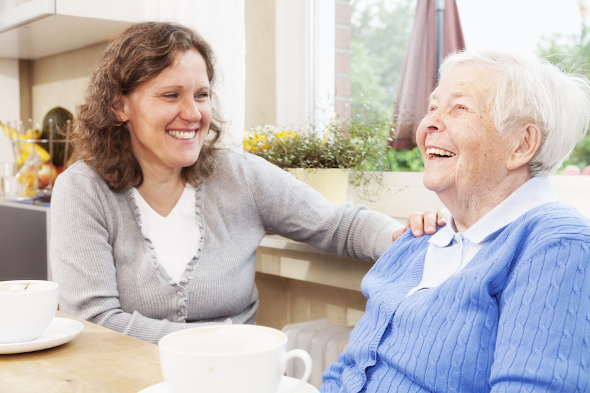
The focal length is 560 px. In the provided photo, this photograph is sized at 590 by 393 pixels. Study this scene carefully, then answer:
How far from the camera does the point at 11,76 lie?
10.5ft

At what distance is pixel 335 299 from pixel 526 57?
50.3 inches

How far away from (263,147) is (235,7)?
54 cm

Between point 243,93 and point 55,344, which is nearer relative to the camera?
point 55,344

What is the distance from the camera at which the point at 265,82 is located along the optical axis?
2350 mm

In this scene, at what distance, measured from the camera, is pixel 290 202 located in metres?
1.55

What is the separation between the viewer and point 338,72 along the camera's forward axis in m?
2.26

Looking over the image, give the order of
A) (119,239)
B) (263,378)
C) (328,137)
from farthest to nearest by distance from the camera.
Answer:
1. (328,137)
2. (119,239)
3. (263,378)

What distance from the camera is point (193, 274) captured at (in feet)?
4.63

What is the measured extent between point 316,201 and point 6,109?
2421 mm

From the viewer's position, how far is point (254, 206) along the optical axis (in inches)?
61.8

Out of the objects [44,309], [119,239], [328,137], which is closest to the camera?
[44,309]

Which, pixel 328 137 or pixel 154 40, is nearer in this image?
pixel 154 40

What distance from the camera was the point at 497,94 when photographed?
892mm

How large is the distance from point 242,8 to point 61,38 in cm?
111

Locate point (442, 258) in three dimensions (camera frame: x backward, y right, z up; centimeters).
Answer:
(-97, 25, -11)

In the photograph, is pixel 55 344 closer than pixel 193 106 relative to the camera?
Yes

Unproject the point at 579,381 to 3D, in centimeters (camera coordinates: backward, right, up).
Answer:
(-65, 33, -21)

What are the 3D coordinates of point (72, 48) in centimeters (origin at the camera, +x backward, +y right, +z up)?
(-289, -115, 76)

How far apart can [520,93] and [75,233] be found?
1016mm

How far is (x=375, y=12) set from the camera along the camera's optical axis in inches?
81.7

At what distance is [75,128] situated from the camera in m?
1.68

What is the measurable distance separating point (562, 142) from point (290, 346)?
107 centimetres
